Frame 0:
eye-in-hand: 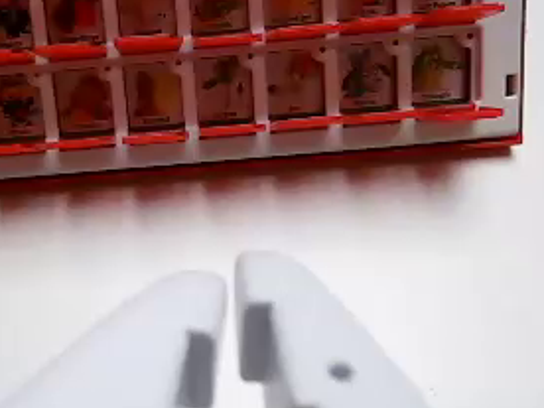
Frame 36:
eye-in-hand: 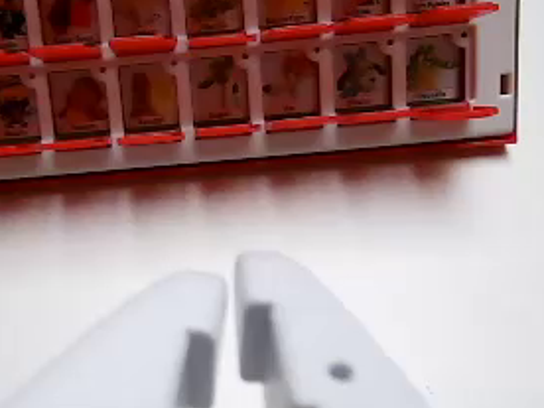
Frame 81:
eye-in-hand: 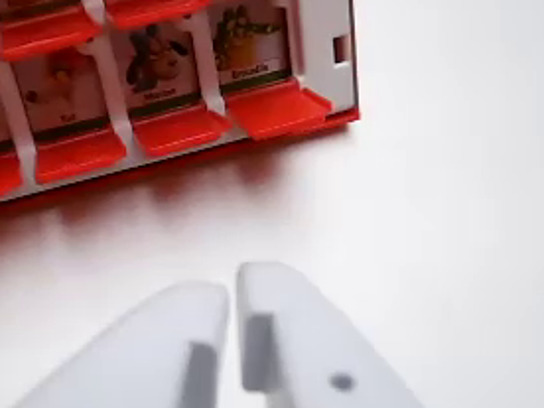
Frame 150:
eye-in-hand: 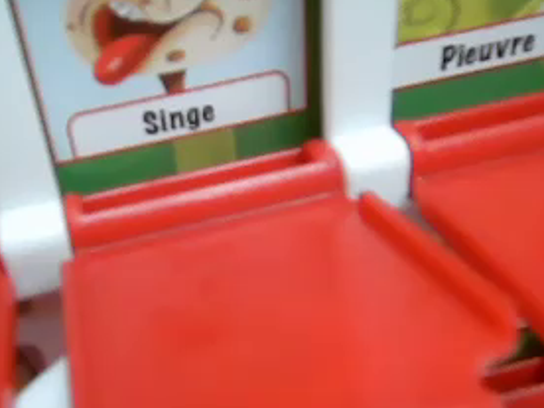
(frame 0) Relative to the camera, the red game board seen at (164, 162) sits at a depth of 11.8 inches.
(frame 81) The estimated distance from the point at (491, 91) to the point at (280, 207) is 3.6 inches.
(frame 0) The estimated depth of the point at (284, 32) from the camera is 11.3 inches.
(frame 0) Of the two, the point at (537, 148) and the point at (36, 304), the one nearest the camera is the point at (36, 304).
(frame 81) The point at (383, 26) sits 10.5 inches from the camera.
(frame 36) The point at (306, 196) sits 12.1 inches from the camera.
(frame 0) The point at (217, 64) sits 11.7 inches from the camera.
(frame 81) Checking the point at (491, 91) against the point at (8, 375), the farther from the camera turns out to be the point at (491, 91).
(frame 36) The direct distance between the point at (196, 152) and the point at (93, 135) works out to 1.8 inches.
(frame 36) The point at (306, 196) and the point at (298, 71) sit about 2.2 inches from each other.
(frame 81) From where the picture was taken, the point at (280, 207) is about 9.3 inches away.
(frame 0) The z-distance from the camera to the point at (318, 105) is 12.2 inches.
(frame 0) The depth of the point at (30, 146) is 11.3 inches.
